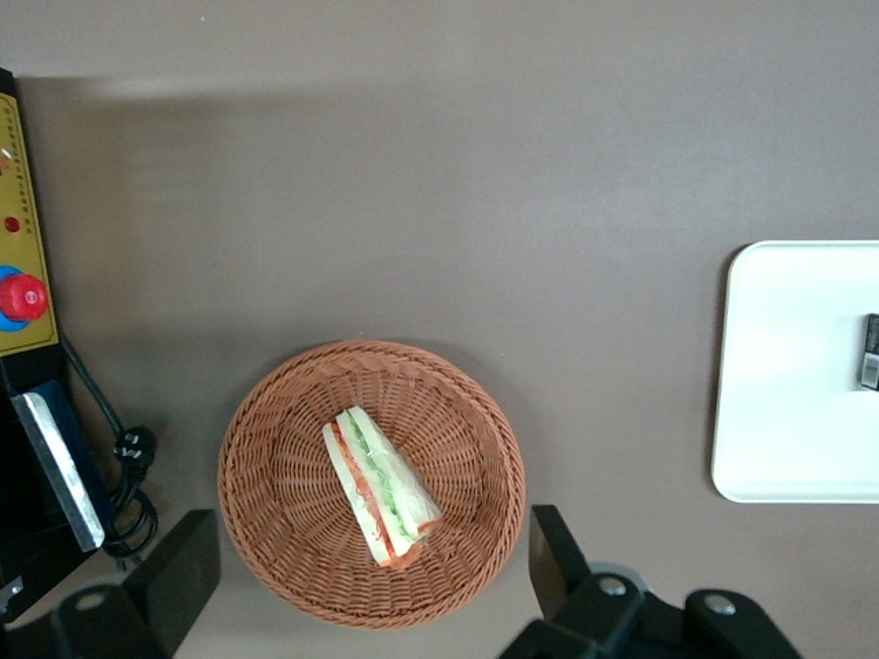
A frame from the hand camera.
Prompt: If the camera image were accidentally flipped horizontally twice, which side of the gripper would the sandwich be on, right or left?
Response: Left.

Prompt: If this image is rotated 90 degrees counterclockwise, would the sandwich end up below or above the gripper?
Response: Below.

